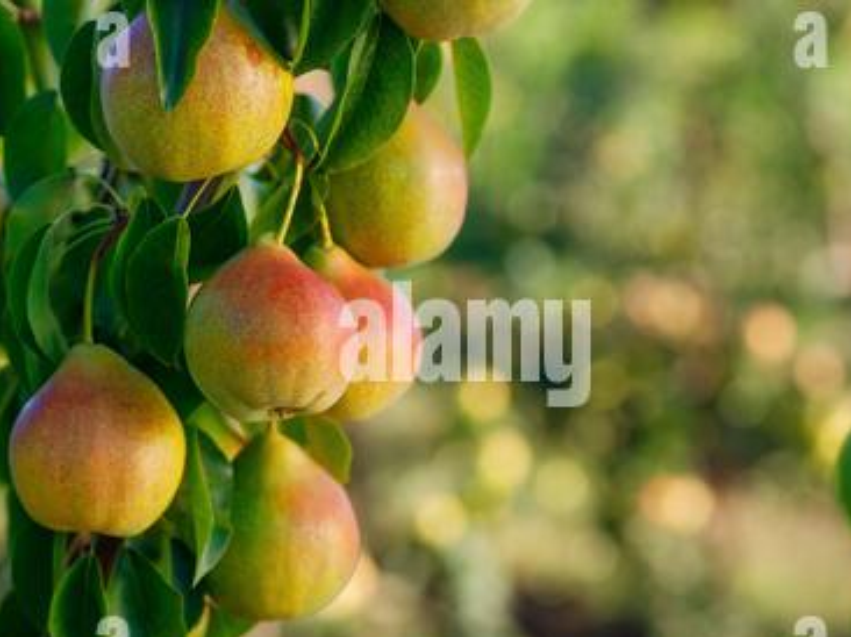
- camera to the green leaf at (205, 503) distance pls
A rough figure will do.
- approximately 100 cm
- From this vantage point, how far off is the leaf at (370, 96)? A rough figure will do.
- approximately 99 cm
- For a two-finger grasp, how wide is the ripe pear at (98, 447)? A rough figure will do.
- approximately 6 cm
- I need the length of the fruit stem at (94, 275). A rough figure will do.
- approximately 5 cm
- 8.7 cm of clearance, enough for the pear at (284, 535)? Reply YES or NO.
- YES
